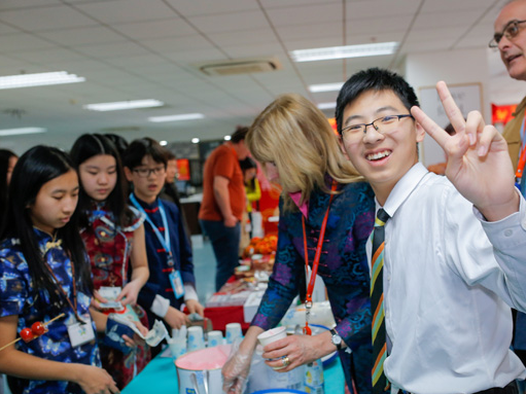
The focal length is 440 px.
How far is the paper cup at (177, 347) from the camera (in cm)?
173.2
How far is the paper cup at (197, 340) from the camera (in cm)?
171.7
